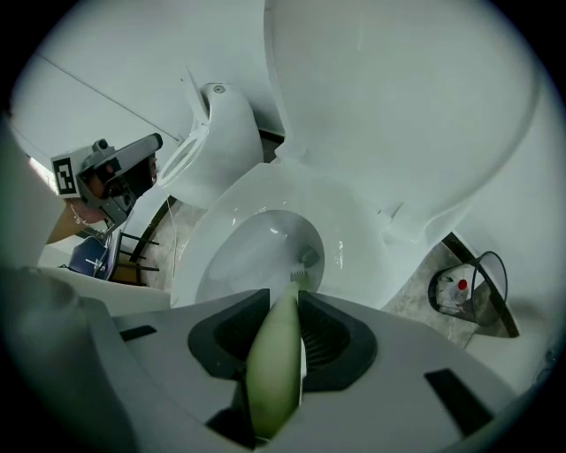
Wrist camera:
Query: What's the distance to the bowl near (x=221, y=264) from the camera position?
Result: roughly 32.0 centimeters
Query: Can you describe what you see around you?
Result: I'm looking down into a white toilet, with my gripper holding a pale green handle that reaches into the bowl. Another white toilet and a second gripper-like device with a black-and-white marker are on the left. On the right, a dark open container on the floor holds something with a red top.
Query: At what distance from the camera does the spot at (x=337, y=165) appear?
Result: roughly 23.3 centimeters
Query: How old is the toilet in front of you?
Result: I can't tell its age from the photo.
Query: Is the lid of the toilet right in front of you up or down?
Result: The lid is up.
